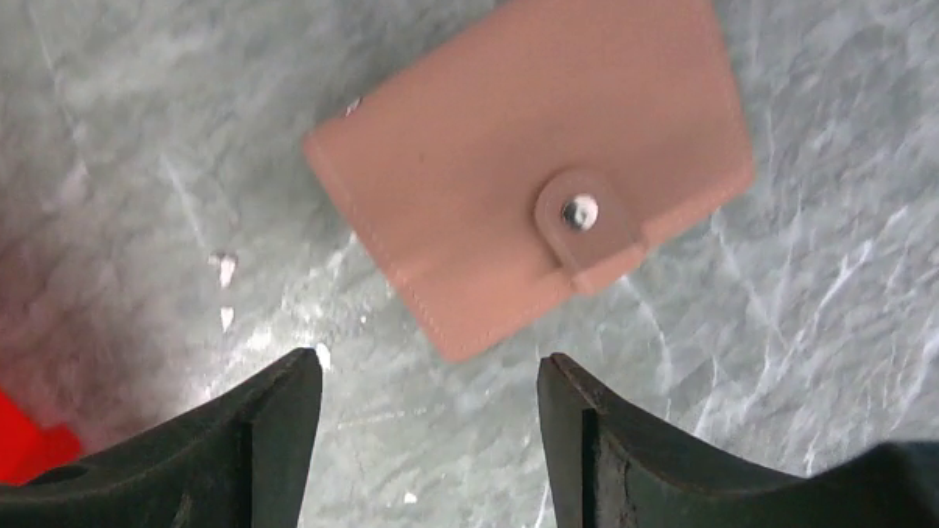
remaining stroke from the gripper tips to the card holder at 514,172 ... 1.6 inches
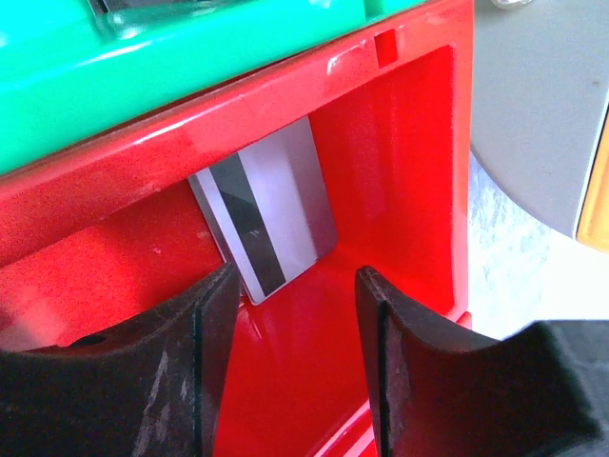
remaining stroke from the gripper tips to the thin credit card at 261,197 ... 1.1 inches
